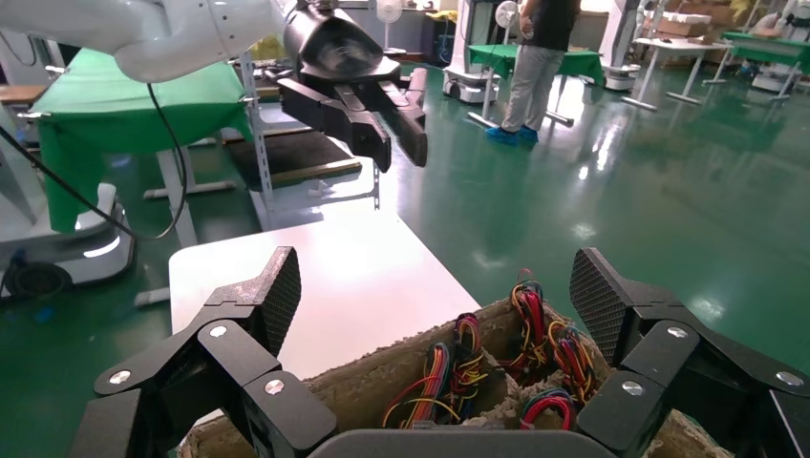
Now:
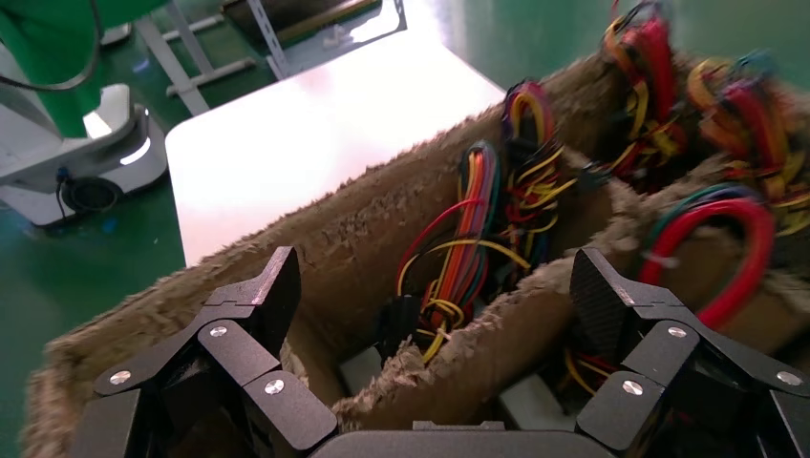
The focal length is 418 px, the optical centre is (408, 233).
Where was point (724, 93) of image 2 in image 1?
[560, 341]
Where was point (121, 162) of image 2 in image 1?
[84, 255]
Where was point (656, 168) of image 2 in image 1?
[534, 369]
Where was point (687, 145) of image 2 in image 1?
[548, 360]
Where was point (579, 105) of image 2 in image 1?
[496, 326]
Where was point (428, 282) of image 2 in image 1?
[400, 421]
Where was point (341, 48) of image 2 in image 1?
[322, 199]
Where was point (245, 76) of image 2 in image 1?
[223, 195]
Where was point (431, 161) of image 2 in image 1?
[413, 348]
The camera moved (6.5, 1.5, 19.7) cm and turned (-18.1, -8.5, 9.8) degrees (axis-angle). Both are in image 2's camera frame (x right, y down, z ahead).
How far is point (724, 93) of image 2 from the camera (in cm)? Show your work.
Match in image 1: (560, 341)
Lens distortion: small
Corrected for the turn = (560, 341) rotated by (18.1, 8.5, -9.8) degrees = (637, 176)
Shift in x = 637 − 724 = -87 px
Pixels from centre = 637 − 408 = 229 px
Depth = (focal length × move right − pixels from centre × move ahead) / shift = (418 × 6.5 − 229 × 19.7) / (-87) = (2717 − 4511.3) / (-87) = -1794.3 / (-87) = 20.6 cm
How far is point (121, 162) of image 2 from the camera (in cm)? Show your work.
Match in image 1: (84, 255)
Lens distortion: small
Corrected for the turn = (84, 255) rotated by (18.1, 8.5, -9.8) degrees = (167, 172)
Shift in x = 167 − 121 = 46 px
Pixels from centre = 167 − 408 = -241 px
Depth = (focal length × move right − pixels from centre × move ahead) / shift = (418 × 6.5 − (-241) × 19.7) / 46 = (2717 − (-4747.7)) / 46 = 7464.7 / 46 = 162.3 cm
